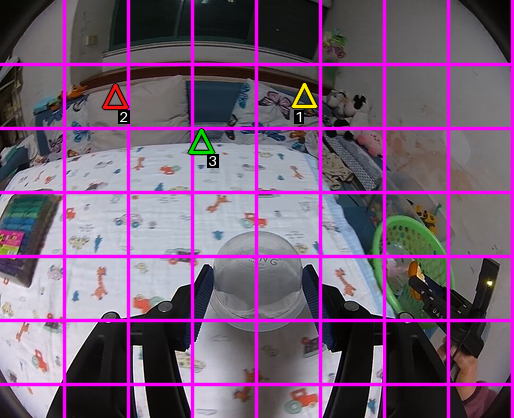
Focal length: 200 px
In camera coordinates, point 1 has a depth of 112 cm.
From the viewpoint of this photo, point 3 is 111 cm away.
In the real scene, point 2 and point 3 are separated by 61 cm, point to point.
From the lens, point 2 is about 69 cm away.
